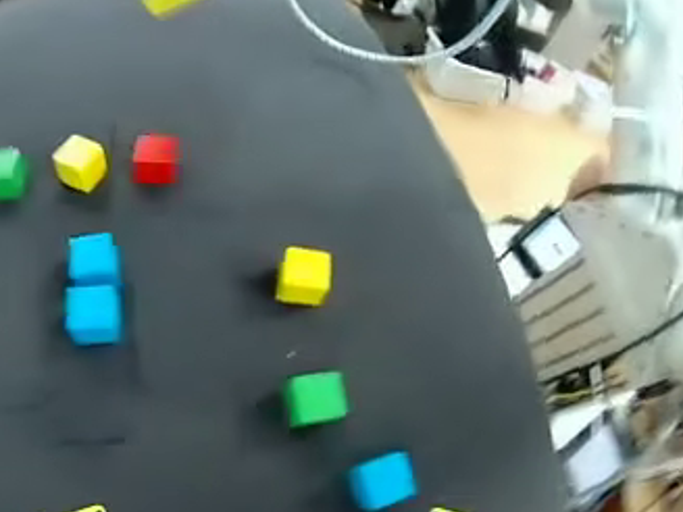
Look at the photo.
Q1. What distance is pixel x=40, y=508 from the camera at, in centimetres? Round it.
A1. 19

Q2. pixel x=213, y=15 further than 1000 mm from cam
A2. no

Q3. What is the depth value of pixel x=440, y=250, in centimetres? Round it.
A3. 40

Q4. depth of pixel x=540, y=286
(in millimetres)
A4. 698

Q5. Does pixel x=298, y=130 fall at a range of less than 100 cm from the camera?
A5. yes

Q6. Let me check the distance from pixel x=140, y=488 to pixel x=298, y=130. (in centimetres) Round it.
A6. 34

